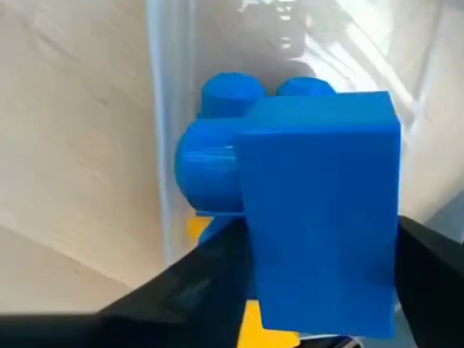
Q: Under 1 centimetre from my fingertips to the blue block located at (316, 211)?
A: No
